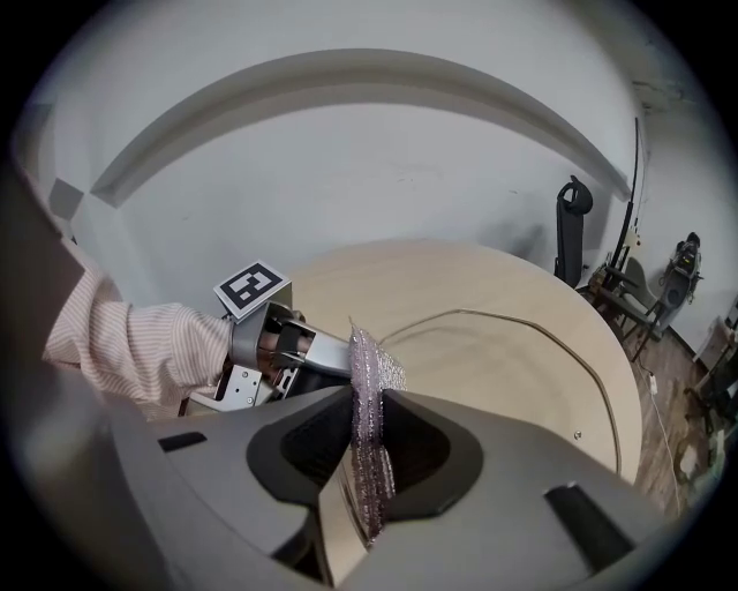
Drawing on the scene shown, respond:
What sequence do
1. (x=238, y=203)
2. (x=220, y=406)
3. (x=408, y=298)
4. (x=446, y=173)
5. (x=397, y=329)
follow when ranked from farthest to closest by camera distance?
(x=446, y=173)
(x=238, y=203)
(x=408, y=298)
(x=397, y=329)
(x=220, y=406)

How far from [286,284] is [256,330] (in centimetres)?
5.9

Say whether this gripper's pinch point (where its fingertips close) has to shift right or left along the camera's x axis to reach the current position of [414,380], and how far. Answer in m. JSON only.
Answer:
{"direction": "right", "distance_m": 0.069}

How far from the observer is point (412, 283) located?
0.439 m

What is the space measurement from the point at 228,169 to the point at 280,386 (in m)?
0.858

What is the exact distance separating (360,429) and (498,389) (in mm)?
214

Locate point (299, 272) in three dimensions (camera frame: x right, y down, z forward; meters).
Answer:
(-0.236, -0.081, 0.559)

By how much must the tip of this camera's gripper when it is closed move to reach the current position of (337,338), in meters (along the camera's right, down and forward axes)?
(-0.023, -0.014, 0.052)

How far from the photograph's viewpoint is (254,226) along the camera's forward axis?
655 millimetres

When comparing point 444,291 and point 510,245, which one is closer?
point 444,291

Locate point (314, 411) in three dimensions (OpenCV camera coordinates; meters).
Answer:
(-0.025, 0.052, 0.069)

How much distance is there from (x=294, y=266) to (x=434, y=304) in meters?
0.671

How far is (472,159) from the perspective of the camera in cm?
63.6

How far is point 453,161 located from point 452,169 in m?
0.039

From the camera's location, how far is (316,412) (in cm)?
6.8

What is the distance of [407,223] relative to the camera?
76.8cm

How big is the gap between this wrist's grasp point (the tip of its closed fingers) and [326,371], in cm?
5.4

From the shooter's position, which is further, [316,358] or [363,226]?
[363,226]

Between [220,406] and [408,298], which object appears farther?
[408,298]

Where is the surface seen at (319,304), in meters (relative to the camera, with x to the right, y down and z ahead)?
(-0.116, 0.017, 0.400)

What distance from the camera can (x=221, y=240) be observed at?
0.649m

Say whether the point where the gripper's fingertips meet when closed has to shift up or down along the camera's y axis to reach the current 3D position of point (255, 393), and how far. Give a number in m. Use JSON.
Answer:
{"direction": "down", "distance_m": 0.029}

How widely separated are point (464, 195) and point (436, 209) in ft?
0.560

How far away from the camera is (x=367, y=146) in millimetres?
572

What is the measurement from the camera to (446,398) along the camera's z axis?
196 mm

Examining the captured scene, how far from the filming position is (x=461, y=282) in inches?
16.73

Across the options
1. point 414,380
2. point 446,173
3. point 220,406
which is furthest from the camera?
point 446,173
